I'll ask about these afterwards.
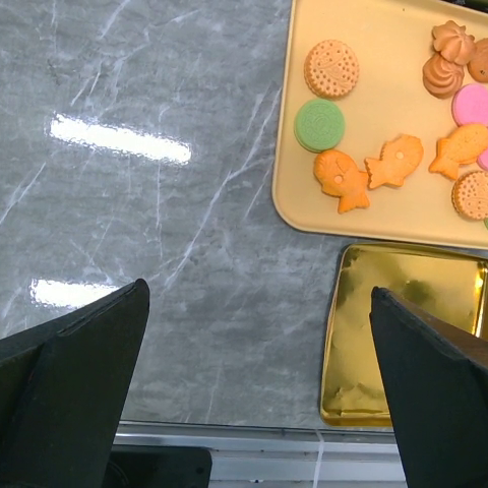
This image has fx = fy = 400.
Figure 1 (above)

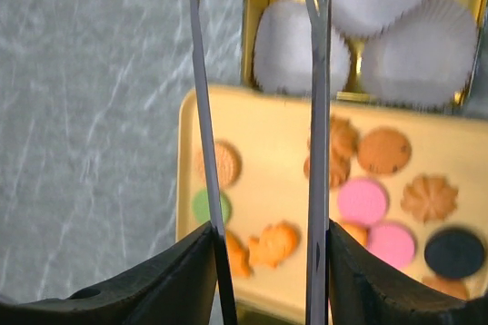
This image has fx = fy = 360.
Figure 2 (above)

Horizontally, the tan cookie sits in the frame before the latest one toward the right.
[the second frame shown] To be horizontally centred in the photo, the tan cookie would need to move left.
